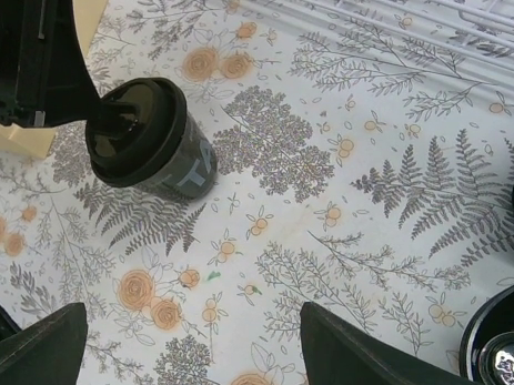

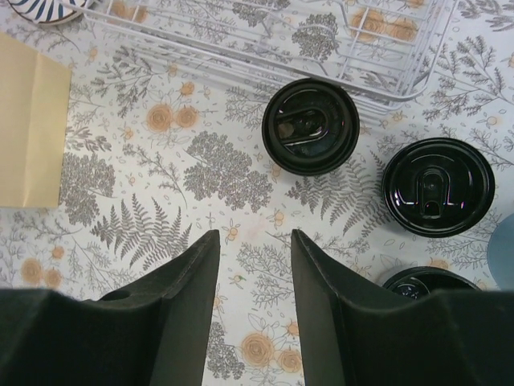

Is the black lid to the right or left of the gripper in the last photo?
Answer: right
